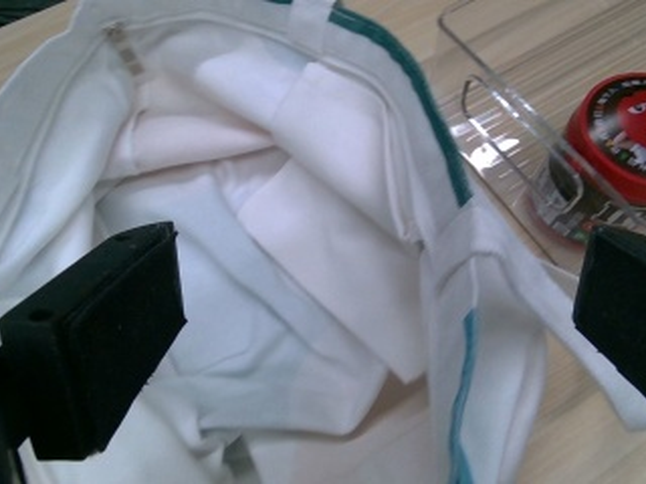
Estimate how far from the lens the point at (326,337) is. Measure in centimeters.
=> approximately 24.2 cm
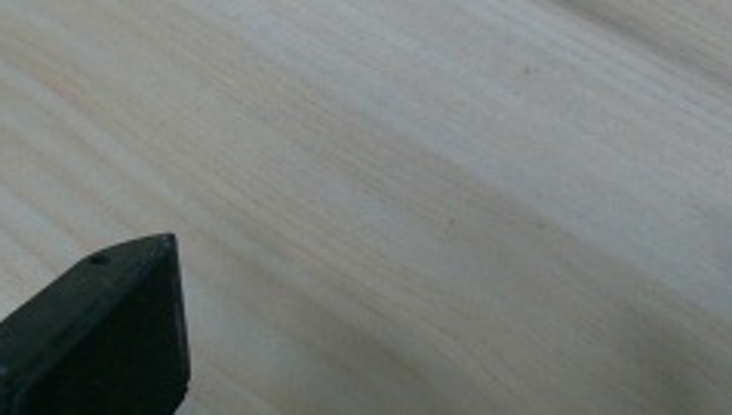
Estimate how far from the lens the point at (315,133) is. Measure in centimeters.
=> approximately 13.1 cm
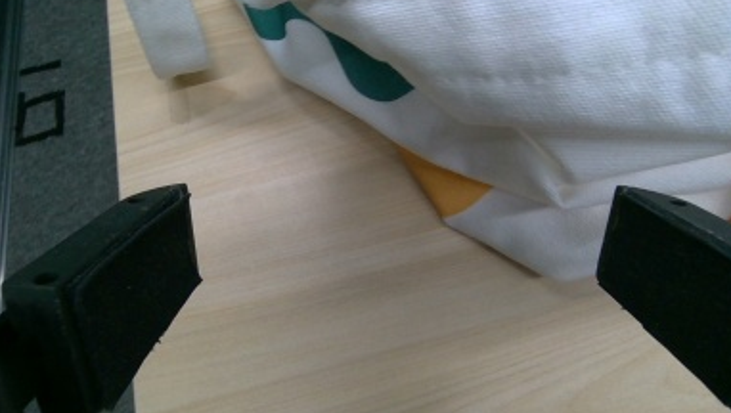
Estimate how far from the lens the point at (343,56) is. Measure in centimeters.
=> approximately 15.4 cm
